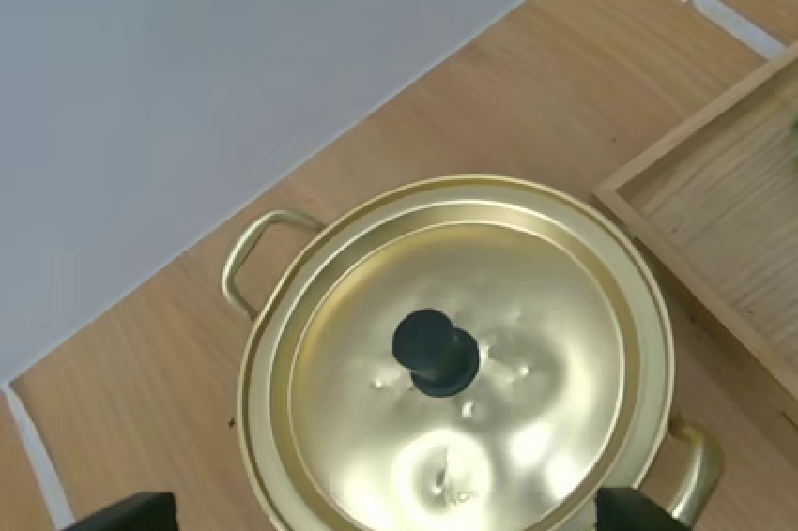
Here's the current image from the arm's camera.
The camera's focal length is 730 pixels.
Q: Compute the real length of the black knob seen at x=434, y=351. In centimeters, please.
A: 3.4cm
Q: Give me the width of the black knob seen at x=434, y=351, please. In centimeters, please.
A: 2.3cm
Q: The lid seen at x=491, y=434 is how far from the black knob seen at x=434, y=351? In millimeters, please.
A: 38mm
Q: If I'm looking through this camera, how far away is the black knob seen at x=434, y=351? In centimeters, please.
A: 25.1cm
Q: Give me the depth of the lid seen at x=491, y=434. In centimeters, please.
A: 26.3cm
